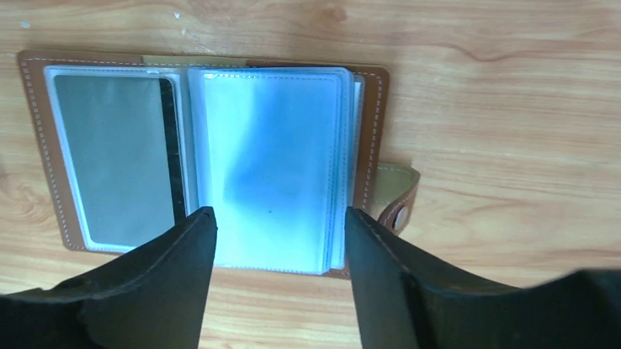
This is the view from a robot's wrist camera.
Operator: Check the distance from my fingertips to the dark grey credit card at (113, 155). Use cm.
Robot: 7.5
